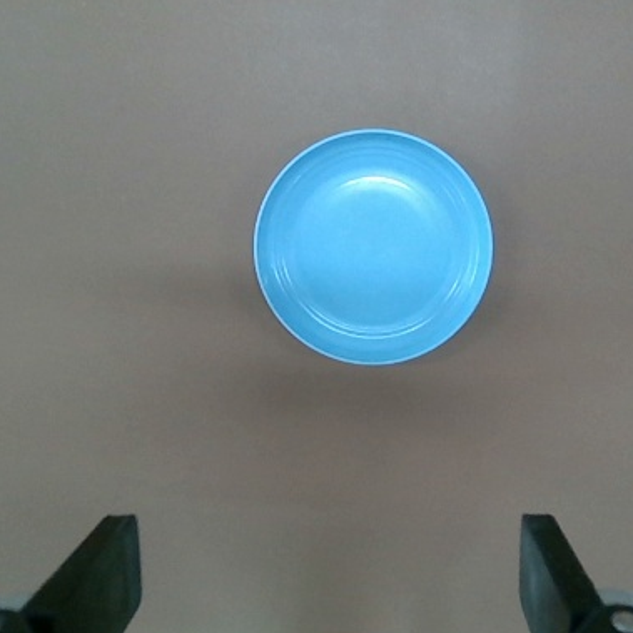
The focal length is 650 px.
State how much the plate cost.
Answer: Can't tell from the photo
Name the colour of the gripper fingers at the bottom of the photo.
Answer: Black
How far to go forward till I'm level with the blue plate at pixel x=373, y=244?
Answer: 39.2 centimetres or so.
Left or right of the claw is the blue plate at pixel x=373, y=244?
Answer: Looks like right.
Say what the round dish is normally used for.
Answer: Serving or holding food
